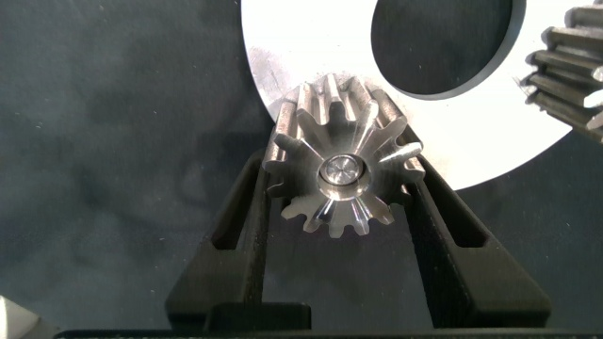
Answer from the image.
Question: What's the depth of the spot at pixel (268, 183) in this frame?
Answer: 3.9 inches.

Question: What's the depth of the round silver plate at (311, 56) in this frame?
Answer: 4.2 inches.

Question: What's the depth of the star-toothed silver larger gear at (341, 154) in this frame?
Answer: 3.6 inches.

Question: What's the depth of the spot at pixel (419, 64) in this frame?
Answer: 4.6 inches.

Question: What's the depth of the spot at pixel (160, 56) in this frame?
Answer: 4.7 inches.

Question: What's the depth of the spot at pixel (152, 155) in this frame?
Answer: 5.5 inches.

